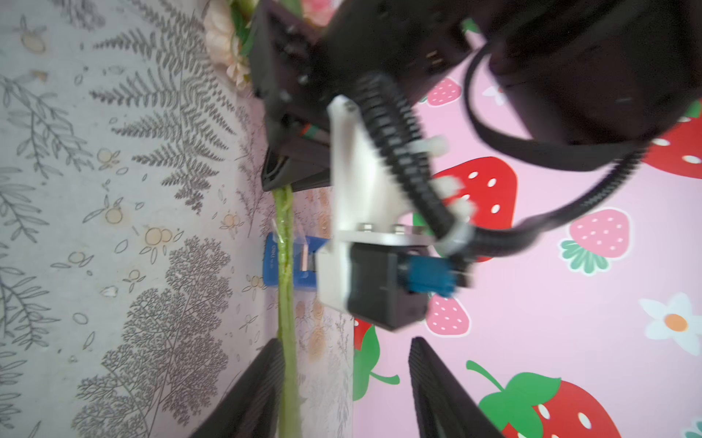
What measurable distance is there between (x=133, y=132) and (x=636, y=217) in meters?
0.57

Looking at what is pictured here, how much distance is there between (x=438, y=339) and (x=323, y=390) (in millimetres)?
199

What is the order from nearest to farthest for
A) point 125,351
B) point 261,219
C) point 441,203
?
point 441,203
point 125,351
point 261,219

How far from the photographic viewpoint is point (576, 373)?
0.33 metres

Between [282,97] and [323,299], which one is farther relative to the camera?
[323,299]

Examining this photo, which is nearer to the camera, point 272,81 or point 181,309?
point 272,81

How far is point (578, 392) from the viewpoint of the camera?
0.32 m

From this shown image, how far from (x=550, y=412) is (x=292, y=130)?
0.46 metres

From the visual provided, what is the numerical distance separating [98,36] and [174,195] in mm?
98

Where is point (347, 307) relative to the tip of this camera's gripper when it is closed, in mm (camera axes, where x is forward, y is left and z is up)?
(15, 0, 12)

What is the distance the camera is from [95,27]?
0.15 metres

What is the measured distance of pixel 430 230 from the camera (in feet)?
0.27

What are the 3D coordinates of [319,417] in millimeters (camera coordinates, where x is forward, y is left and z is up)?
(312, 36, -241)

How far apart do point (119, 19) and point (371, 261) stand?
220 mm

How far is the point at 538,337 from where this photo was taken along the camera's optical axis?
0.35m

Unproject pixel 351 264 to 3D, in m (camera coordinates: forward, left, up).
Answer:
(0.109, -0.002, -0.020)

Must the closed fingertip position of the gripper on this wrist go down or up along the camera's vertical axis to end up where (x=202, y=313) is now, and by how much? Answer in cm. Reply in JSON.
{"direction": "down", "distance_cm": 2.1}

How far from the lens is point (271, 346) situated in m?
0.09

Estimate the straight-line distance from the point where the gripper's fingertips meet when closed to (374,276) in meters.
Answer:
0.03

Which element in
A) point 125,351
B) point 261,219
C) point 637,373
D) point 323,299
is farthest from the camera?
point 637,373

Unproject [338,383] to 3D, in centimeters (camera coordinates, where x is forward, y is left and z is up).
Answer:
(36.1, 1.3, -23.1)

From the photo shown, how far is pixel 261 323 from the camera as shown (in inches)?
9.60

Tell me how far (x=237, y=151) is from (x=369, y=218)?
0.18m

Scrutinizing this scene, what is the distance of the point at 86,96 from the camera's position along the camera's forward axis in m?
0.14

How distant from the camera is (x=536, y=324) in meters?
0.36

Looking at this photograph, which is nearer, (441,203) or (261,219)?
(441,203)

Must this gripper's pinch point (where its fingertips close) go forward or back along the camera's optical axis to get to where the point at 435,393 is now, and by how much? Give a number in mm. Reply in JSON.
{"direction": "back", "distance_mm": 24}
